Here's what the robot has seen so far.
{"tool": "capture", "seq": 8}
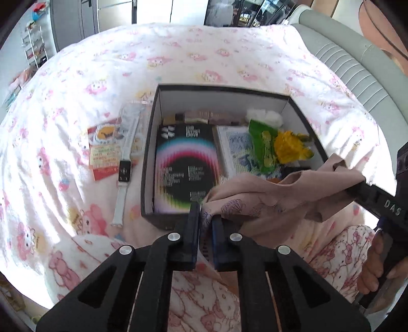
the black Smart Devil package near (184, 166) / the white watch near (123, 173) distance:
12 cm
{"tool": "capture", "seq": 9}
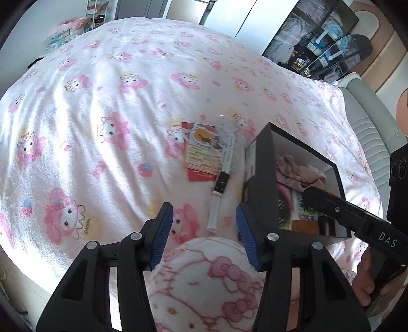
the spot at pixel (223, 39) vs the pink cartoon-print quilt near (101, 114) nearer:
the pink cartoon-print quilt near (101, 114)
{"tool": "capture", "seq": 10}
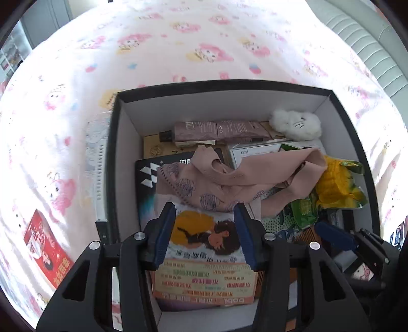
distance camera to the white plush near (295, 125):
18 cm
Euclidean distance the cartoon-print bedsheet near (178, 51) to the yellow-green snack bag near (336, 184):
37 cm
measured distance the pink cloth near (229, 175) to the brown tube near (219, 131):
7 cm
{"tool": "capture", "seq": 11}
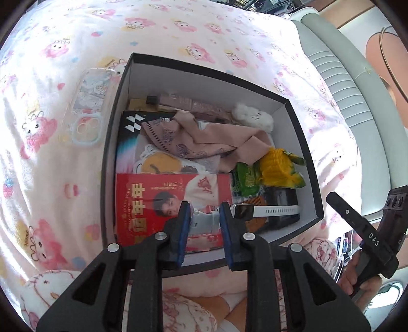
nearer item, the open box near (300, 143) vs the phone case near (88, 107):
the phone case
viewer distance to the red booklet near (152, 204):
16 cm
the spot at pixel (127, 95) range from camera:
20 cm
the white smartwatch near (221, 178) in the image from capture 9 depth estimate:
31 cm
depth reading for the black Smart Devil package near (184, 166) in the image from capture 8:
25 cm
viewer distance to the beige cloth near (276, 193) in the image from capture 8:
11 cm
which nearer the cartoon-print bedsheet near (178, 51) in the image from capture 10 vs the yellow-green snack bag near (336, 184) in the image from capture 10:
the yellow-green snack bag
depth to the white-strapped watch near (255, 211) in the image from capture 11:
20 cm
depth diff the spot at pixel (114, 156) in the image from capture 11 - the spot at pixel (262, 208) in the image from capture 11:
-5 cm
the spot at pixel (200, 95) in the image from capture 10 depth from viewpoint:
15 cm
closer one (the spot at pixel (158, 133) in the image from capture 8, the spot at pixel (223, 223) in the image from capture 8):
the spot at pixel (223, 223) in the image from capture 8
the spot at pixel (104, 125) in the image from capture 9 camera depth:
26 cm
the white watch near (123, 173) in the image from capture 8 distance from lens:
26 cm
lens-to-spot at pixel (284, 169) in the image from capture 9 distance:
33 cm
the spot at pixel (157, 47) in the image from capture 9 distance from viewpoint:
48 cm
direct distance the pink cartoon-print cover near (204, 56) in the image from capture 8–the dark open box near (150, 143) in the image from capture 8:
52 cm
